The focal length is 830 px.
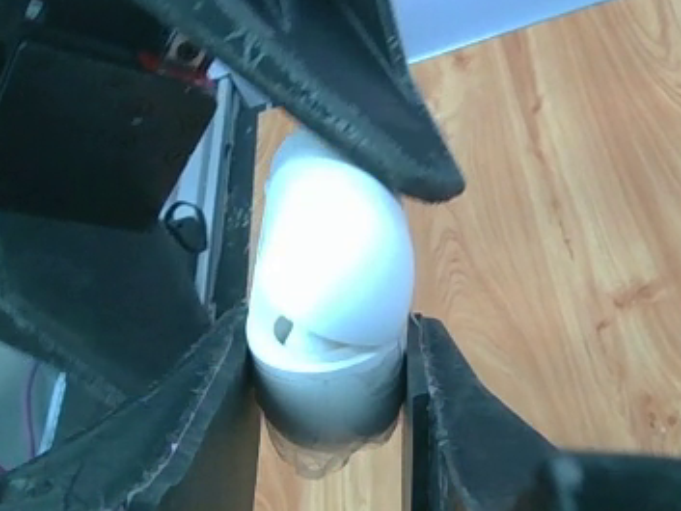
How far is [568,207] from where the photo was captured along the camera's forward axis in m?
0.604

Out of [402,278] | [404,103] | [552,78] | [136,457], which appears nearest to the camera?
[136,457]

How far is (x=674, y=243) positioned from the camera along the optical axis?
21.68 inches

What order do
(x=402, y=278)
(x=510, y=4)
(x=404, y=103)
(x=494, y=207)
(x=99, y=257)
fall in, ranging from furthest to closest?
(x=510, y=4) → (x=494, y=207) → (x=99, y=257) → (x=404, y=103) → (x=402, y=278)

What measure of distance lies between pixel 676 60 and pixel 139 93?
577 millimetres

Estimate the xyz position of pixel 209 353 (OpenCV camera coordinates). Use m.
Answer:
(-0.019, 0.014, 0.120)

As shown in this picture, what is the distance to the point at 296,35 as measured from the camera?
137 millimetres

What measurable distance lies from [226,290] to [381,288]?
1.895ft

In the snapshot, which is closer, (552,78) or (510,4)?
(552,78)

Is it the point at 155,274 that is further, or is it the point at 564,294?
the point at 564,294

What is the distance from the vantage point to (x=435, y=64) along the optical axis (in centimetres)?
76.9

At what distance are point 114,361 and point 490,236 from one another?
474 millimetres

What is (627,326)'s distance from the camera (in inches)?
20.64

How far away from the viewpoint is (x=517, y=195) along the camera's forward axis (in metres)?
0.629

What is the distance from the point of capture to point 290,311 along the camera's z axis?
0.116m

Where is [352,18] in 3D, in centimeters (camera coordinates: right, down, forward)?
(0.2, -4.7, 16.1)

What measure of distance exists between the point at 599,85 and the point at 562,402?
0.291 metres

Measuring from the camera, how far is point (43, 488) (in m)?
0.074

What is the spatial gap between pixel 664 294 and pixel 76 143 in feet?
1.425

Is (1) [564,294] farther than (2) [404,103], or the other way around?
(1) [564,294]

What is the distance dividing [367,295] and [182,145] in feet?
0.348

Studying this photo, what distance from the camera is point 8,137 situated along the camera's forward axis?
186 mm

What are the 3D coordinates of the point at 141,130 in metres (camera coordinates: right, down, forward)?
(-0.047, -0.030, 0.199)
